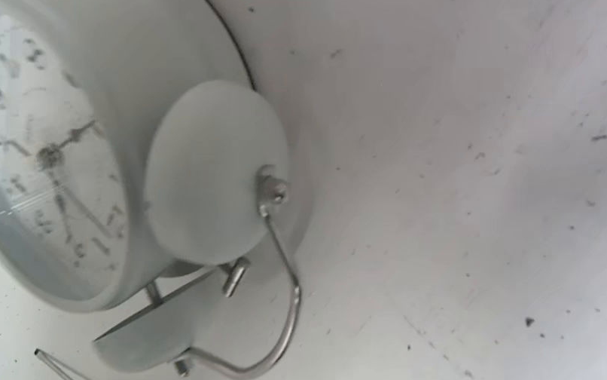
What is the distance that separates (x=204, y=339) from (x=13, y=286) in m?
0.159

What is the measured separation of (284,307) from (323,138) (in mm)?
70

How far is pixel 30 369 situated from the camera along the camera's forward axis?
0.343 meters

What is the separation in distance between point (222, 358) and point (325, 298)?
0.072m

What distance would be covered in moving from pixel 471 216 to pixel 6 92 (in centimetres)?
14.5

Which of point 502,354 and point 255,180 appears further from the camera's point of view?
point 502,354

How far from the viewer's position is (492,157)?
0.141m

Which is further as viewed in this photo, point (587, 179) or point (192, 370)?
point (192, 370)

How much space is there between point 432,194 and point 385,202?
16 mm

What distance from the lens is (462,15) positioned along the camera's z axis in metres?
0.132

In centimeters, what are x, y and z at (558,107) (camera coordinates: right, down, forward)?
(6.3, -1.9, 12.9)

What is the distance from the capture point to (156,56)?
143 millimetres

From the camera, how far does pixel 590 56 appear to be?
12.2cm

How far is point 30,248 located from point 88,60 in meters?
0.082

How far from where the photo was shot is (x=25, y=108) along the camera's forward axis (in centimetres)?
14.9

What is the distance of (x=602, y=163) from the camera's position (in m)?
0.128

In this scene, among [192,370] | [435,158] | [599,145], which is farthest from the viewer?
[192,370]

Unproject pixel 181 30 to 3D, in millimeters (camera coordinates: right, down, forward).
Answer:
(-38, -46, 153)

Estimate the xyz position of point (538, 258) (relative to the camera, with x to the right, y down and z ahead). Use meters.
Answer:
(0.065, 0.018, 0.144)

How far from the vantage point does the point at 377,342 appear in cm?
18.3

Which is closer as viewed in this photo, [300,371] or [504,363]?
[504,363]

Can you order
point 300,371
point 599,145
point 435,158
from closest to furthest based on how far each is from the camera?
point 599,145
point 435,158
point 300,371

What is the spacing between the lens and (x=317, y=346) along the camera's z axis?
0.198 meters
